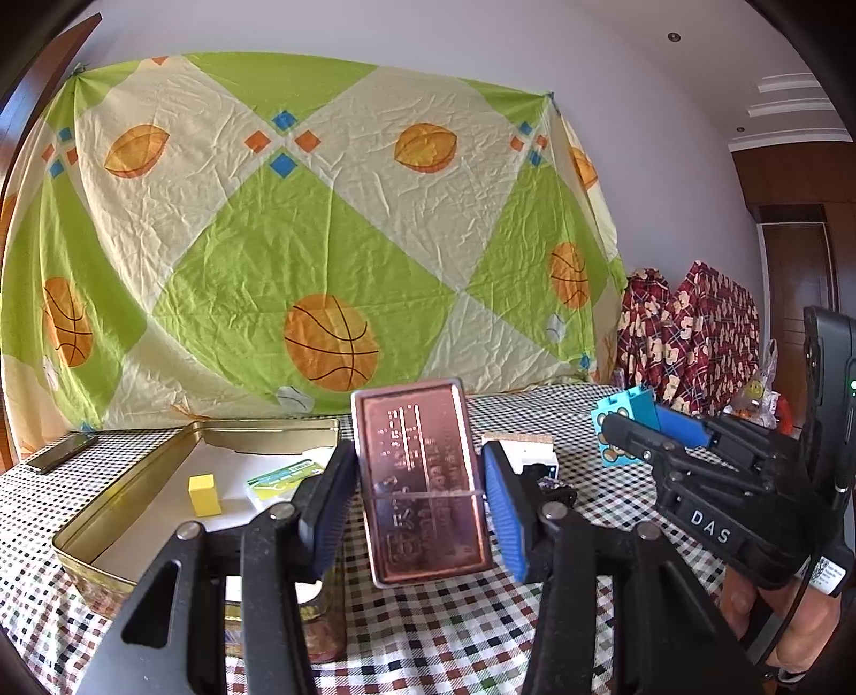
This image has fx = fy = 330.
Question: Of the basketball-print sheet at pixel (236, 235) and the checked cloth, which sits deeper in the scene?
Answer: The basketball-print sheet

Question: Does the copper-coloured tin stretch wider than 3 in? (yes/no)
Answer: No

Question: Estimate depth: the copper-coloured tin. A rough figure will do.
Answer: About 4 in

